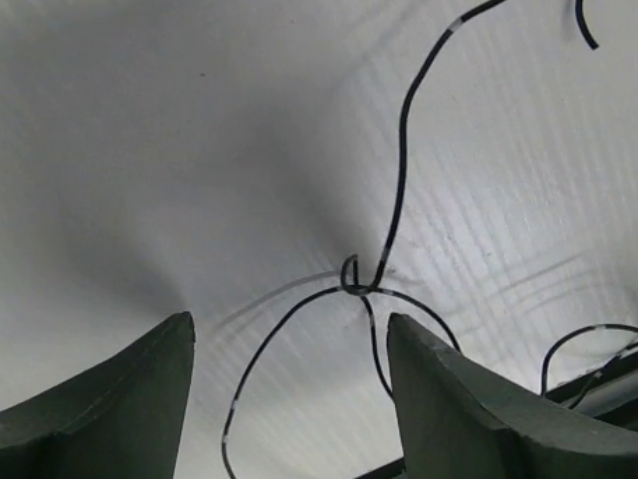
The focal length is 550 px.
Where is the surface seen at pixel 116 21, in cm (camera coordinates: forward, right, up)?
(10.8, -4.0, 4.3)

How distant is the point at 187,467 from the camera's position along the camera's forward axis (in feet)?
0.61

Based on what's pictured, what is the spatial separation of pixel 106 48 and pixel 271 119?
0.04 meters

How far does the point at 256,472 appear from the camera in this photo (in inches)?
7.69

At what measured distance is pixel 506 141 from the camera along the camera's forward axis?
138mm

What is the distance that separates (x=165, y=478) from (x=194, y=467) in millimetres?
81

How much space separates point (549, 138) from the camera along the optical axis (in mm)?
140

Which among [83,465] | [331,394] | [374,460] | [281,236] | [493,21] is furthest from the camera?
[374,460]

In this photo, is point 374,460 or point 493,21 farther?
point 374,460

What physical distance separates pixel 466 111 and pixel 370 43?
2.9 cm

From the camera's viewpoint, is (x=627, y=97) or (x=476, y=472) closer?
(x=476, y=472)

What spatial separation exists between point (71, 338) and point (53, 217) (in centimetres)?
3.9

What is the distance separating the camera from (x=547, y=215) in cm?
15.3

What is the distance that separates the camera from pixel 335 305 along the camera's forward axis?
0.519 feet

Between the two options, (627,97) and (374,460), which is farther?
(374,460)

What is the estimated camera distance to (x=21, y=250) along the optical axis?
13.1cm

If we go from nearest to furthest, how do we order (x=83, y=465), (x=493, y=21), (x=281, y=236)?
1. (x=83, y=465)
2. (x=493, y=21)
3. (x=281, y=236)

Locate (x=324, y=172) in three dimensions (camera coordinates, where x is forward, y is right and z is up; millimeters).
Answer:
(135, 1, 16)

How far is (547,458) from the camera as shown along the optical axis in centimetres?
5.6

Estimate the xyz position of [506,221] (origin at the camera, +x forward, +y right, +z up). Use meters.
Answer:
(0.152, 0.051, 0.005)

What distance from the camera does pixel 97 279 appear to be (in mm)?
140

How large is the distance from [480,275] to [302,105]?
7.5 centimetres

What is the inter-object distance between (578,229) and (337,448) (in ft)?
0.36
